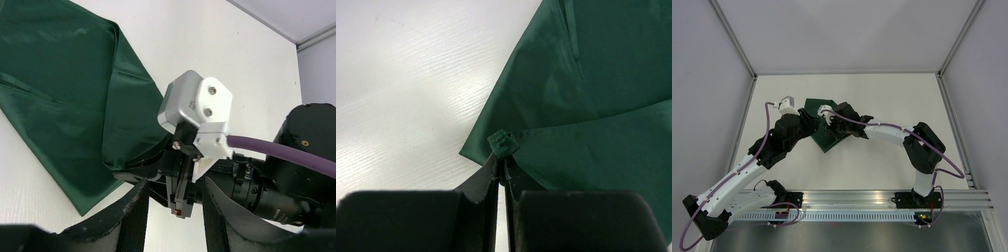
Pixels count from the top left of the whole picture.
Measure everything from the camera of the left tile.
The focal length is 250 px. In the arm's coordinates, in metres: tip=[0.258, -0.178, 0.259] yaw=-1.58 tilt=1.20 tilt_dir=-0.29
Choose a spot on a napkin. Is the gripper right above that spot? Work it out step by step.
Napkin: pixel (53, 107)
Going straight down, the gripper lands at: (73, 198)
Offset right in the picture ≈ -0.038 m
Offset up in the picture ≈ 0.127 m
Picture right, in the arm's axes = (cos(yaw), sin(yaw)) = (cos(-1.58), sin(-1.58)) = (-0.009, -1.000)
Picture up, in the arm's axes = (-sin(yaw), cos(yaw)) = (1.000, -0.009)
Move = offset right × picture right + offset up × picture up = -0.038 × (-0.009, -1.000) + 0.127 × (1.000, -0.009) = (0.127, 0.037) m
Goal = tip + move = (0.258, -0.178) + (0.127, 0.037) = (0.385, -0.141) m
Length of the move = √(0.127² + 0.037²) = 0.132 m
Lined up (within 0.02 m)? 0.132 ≥ 0.02, so no
